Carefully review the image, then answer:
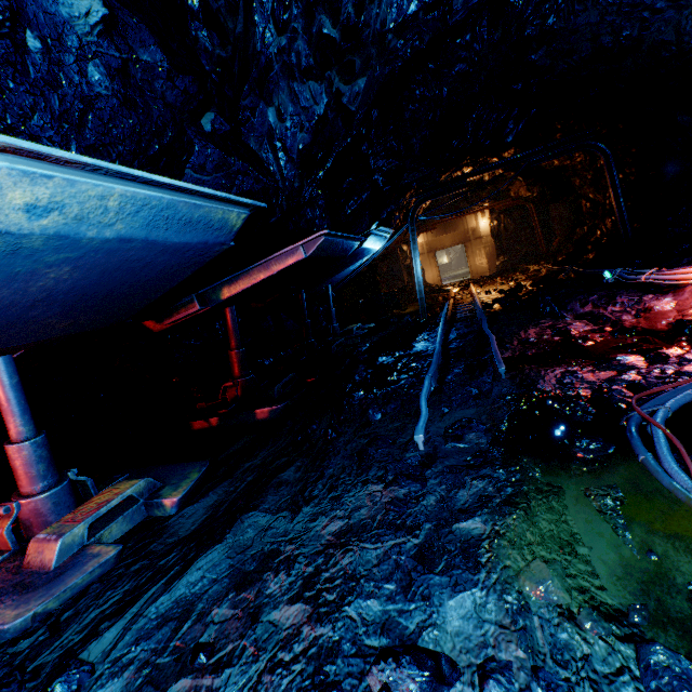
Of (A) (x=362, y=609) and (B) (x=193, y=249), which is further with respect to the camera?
(B) (x=193, y=249)

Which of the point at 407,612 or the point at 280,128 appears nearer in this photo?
the point at 407,612

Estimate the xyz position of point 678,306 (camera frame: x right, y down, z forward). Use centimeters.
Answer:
(423, -50, 441)

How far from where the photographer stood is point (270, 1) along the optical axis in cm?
234

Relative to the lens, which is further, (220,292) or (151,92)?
(220,292)

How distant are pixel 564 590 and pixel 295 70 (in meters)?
3.64

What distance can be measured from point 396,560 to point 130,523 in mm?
2307

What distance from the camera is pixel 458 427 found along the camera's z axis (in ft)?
10.5

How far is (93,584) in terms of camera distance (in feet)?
7.46

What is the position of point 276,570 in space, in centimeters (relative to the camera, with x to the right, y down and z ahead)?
(-41, 132, 204)

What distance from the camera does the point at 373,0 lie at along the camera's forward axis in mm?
2324

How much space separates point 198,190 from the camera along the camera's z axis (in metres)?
2.00

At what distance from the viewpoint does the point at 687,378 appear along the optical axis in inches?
115

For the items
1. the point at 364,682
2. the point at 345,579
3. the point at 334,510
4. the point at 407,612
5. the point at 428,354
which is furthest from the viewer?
the point at 428,354

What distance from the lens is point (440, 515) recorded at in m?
2.17

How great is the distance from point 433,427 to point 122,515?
278 centimetres

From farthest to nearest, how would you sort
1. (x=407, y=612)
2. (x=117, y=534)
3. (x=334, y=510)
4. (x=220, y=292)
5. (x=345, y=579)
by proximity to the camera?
(x=220, y=292), (x=117, y=534), (x=334, y=510), (x=345, y=579), (x=407, y=612)

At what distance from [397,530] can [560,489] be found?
107cm

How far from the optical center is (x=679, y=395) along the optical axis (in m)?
2.61

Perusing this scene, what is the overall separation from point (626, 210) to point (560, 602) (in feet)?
33.5

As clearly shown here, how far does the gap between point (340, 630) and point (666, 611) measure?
1.35 metres

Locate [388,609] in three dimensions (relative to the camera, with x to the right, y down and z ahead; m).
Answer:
(0.20, 1.25, 1.64)

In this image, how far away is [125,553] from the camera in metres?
2.53
